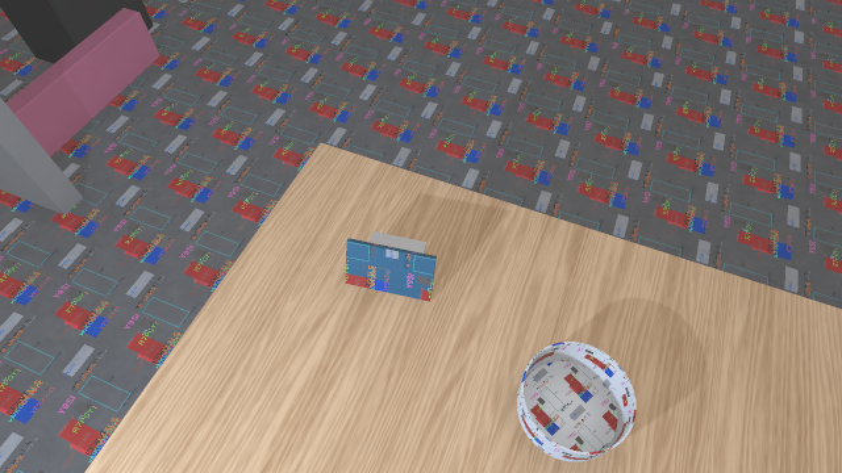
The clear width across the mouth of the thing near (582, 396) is 13.0 centimetres.
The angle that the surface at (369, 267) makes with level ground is 65°.
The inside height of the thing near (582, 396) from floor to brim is 5.3 centimetres.
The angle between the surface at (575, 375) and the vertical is 90°.
